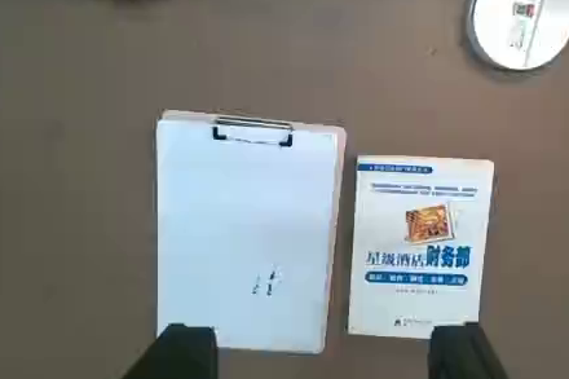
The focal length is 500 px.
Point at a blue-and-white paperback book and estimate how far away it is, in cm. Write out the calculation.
Position in the image: (422, 210)
Edges: (415, 338), (426, 158)
Size in pixels = √((426 − 415)² + (338 − 158)²) = 180 px
Actual size ≈ 24.3 cm
Depth = focal length × actual size / size in pixels = 500 × 24.3 / 180 = 67.5 cm
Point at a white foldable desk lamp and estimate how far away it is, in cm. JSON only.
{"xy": [523, 12], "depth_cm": 56.7}
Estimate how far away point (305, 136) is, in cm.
60.7
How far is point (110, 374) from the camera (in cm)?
67.4
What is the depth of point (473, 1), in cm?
56.4
